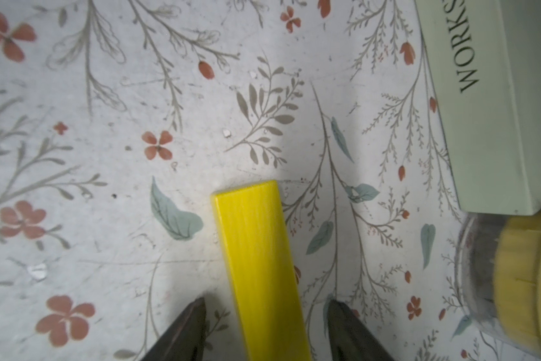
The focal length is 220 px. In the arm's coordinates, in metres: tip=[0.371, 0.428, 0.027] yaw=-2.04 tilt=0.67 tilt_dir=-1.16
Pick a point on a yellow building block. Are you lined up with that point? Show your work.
Yellow building block: pixel (260, 275)
Spot straight below the gripper: (271, 313)
Offset right in the picture ≈ -0.006 m
Offset up in the picture ≈ 0.017 m
Picture right, in the arm's axes = (cos(yaw), sin(yaw)) = (cos(-2.04), sin(-2.04)) = (-0.452, -0.892)
Picture up, in the arm's axes = (-sin(yaw), cos(yaw)) = (0.892, -0.452)
Move = offset right × picture right + offset up × picture up = -0.006 × (-0.452, -0.892) + 0.017 × (0.892, -0.452) = (0.018, -0.002) m
Target = tip + move = (0.371, 0.428) + (0.018, -0.002) = (0.389, 0.426) m
Length of the move = √(0.018² + (-0.002)²) = 0.018 m
Lined up (within 0.02 m)? 0.018 < 0.02, so yes
